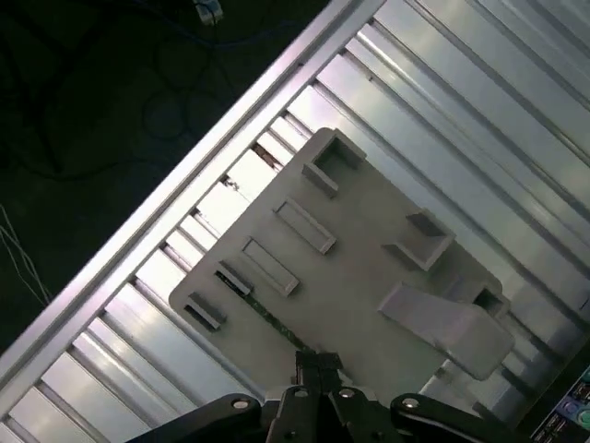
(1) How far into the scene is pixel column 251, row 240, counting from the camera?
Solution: 12.0 inches
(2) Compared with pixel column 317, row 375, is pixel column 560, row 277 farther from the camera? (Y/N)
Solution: Y
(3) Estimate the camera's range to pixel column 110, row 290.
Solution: 12.6 inches
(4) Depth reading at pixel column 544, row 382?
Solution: 12.5 inches
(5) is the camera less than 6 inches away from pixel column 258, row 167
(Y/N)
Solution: N
